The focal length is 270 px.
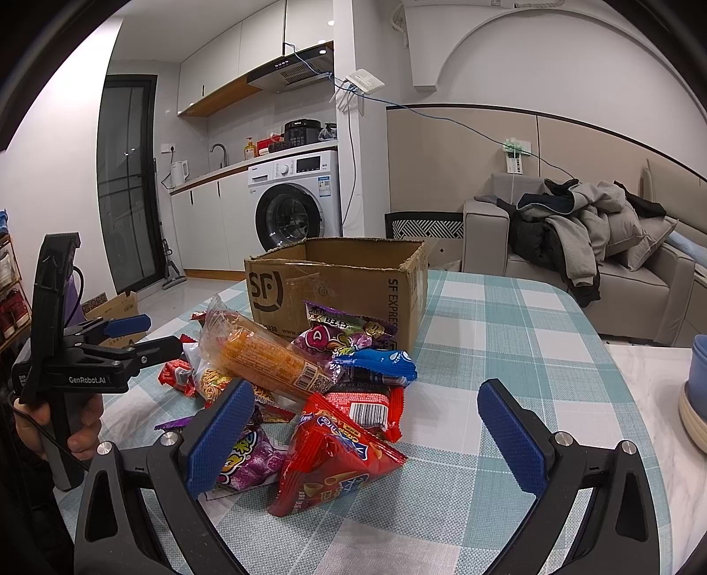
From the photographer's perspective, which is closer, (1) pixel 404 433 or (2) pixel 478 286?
(1) pixel 404 433

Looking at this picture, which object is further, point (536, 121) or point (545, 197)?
point (536, 121)

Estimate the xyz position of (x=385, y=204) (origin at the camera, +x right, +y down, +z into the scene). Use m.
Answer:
(0.140, -0.738, 1.873)

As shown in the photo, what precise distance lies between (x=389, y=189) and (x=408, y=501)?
2.056 metres

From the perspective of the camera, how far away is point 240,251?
1949 millimetres

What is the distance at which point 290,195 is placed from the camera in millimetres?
1498

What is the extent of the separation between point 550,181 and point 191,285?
298.0cm

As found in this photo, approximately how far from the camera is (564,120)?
1198mm

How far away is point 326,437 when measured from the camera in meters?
0.121

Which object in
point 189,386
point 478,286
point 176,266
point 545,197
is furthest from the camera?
point 176,266

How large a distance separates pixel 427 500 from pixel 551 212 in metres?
1.357

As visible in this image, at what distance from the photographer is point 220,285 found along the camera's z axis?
205.9 centimetres

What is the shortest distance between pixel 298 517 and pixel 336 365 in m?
0.124

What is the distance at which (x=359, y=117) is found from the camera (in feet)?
4.160

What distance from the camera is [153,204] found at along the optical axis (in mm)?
1818

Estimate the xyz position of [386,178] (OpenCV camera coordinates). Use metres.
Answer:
(0.147, -0.935, 1.821)

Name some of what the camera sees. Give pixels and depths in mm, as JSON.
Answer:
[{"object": "puffed red bag", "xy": [331, 465], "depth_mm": 123}, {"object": "purple bag", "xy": [247, 460], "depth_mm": 141}]

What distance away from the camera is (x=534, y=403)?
0.203m
